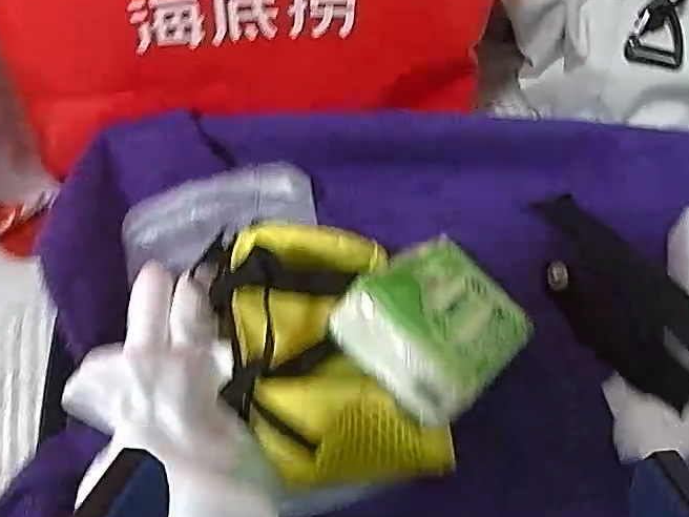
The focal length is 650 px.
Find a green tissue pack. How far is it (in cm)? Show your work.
Pixel: (431, 328)
Endpoints: (373, 272), (489, 383)
Apparent span = sqrt((489 - 373)**2 + (383 - 272)**2) = 161 px
True span ~ 5.4 cm
Distance = focal length * true span / apparent span = 650 * 5.4 / 161 = 21.8 cm
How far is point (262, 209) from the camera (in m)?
0.283
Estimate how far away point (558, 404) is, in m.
0.262
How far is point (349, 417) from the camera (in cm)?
20.1
